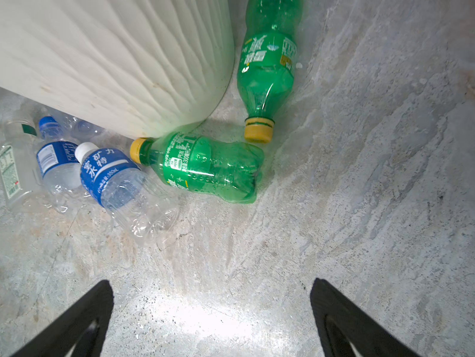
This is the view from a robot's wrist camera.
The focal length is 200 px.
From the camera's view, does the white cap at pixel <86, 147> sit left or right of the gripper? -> left
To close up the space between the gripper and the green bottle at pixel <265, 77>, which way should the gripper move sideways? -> right
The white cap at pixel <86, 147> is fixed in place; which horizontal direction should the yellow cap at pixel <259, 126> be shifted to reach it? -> left
